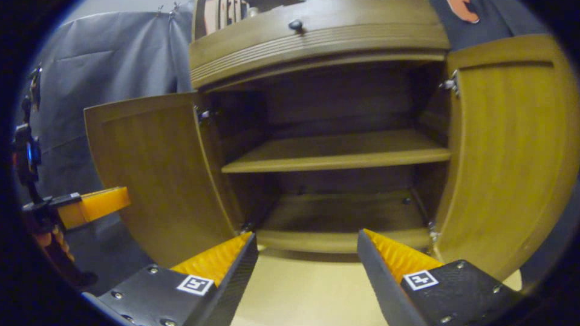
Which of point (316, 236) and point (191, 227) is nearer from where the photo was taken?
point (191, 227)

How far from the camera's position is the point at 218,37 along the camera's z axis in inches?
12.79

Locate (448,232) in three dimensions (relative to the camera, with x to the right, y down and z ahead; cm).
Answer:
(31.6, 16.7, 27.5)

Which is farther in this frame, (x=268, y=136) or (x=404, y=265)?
(x=268, y=136)

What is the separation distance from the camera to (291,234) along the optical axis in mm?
559

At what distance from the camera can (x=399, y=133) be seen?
1.624 feet

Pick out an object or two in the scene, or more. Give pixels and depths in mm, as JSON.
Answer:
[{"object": "double-door shoe cabinet", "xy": [333, 132], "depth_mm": 638}, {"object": "small dark knob", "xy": [296, 25], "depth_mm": 260}]

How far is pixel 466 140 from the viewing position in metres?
0.216

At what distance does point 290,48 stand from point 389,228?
1.843 ft

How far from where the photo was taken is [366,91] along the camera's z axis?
555 millimetres

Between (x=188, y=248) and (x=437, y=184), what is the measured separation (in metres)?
0.609

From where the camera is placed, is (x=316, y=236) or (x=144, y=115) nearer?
(x=144, y=115)

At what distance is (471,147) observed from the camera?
206 mm

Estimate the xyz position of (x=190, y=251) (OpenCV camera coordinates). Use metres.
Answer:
(-0.242, 0.240, 0.379)

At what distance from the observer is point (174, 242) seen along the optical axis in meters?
0.346

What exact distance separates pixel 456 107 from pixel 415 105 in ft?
0.904

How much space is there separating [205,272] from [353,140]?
0.501m

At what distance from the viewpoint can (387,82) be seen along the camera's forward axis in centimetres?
52.1
